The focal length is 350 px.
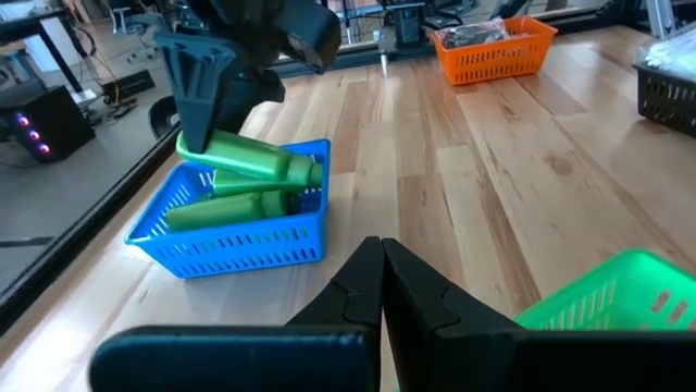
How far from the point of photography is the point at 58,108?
295.3 cm

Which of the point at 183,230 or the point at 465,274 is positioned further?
the point at 183,230

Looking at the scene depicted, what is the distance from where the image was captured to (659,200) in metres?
0.273

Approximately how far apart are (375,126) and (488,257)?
0.259 m

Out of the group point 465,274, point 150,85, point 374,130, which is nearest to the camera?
point 465,274

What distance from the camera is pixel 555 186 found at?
308 mm

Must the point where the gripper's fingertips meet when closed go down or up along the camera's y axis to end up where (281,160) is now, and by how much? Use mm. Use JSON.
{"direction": "up", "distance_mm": 48}

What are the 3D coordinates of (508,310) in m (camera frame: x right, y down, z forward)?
(0.100, 0.071, 0.222)

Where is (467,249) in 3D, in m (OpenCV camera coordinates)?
(0.089, 0.039, 0.270)

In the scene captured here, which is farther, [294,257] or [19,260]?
[19,260]

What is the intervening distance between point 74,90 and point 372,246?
15.351 feet

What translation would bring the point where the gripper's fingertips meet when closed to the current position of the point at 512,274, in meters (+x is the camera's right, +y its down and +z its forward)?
(0.103, 0.034, 0.134)

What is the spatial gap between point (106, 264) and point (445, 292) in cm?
36.9

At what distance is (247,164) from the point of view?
0.882ft

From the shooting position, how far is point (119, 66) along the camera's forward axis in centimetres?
437.4

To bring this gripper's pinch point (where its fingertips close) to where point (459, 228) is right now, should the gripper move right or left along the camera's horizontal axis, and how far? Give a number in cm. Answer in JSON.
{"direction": "right", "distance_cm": 8.0}

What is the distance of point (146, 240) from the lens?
0.261m

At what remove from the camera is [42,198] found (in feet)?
8.020

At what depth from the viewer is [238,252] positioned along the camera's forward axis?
27.6 centimetres

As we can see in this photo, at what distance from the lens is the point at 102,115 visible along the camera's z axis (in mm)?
3597

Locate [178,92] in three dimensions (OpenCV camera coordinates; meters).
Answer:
(-0.121, -0.076, 0.248)

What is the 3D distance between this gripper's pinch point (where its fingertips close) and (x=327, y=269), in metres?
0.177

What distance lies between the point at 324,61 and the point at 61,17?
188.37 inches

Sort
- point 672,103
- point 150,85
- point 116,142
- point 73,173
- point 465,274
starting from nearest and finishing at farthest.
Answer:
point 465,274
point 672,103
point 73,173
point 116,142
point 150,85

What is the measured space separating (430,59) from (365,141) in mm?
308

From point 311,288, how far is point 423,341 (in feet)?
0.692

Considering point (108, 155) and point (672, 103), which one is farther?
point (108, 155)
